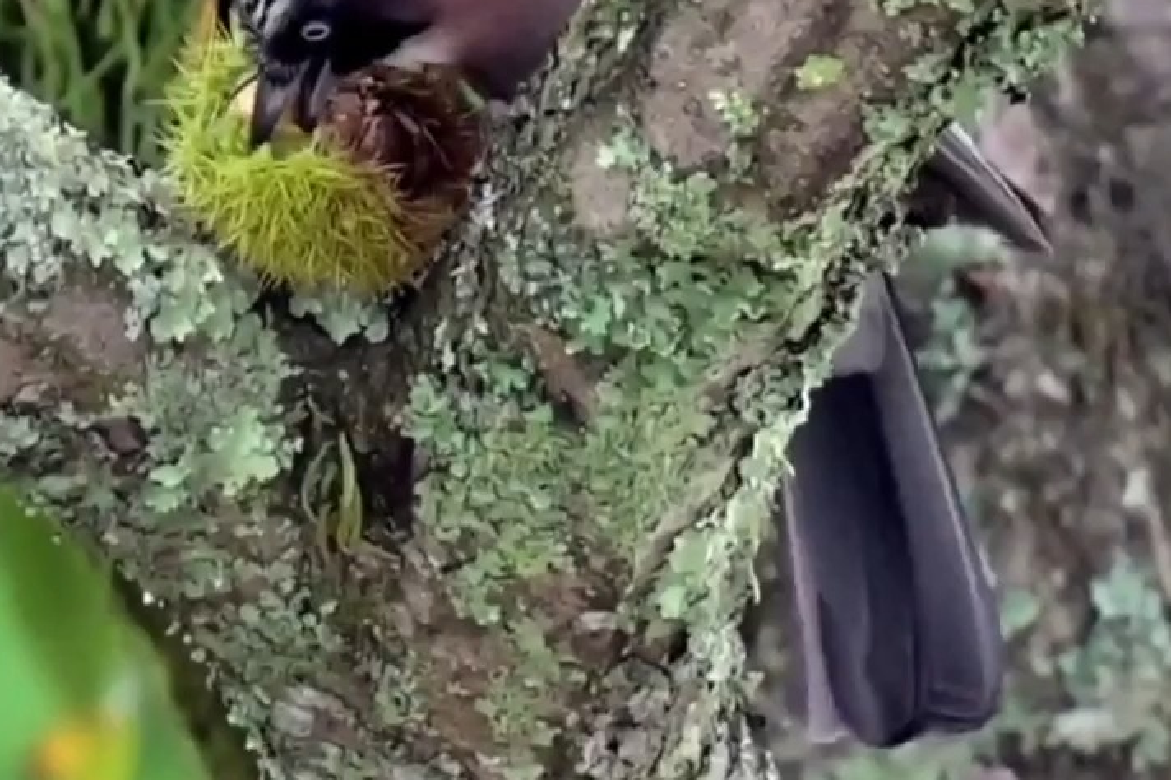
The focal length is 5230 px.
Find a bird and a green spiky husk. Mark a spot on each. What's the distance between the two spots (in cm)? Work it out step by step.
Bird: at (499, 5), depth ≈ 132.1 cm
Green spiky husk: at (290, 185), depth ≈ 109.9 cm
Gap across the image ≈ 6.1 cm
Depth gap = 132.1 − 109.9 = 22.2 cm
Distance = √(gap across the image² + depth gap²) = √(6.1² + 22.2²) = 23.0 cm
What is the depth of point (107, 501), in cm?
109.8
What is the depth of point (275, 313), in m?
1.108
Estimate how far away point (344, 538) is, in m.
1.106
